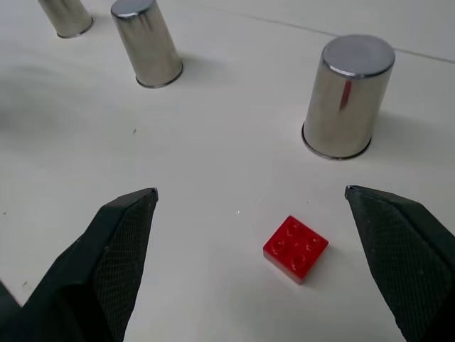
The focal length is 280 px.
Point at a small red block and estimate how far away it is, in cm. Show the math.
Location: (296, 248)
Edges: (279, 269), (308, 227)
Apparent size = √((308 - 279)² + (269 - 227)²) = 51 px
Real size ≈ 3.2 cm
Distance from the camera = focal length × real size / apparent size = 280 × 3.2 / 51 = 17.6 cm
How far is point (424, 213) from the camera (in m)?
0.073
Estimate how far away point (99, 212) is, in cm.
7.4
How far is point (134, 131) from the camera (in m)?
0.284
